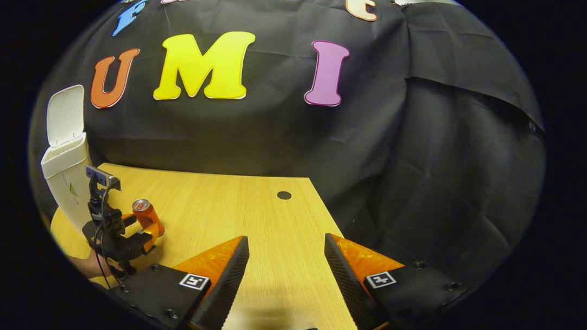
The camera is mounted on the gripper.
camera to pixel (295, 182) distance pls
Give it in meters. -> Close to 0.766 m.
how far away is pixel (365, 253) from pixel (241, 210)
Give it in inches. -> That's roughly 19.2 in.
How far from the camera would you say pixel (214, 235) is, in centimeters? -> Somewhere near 40.5 cm.
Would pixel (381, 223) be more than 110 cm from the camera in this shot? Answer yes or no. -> No
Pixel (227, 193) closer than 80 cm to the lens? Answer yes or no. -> Yes
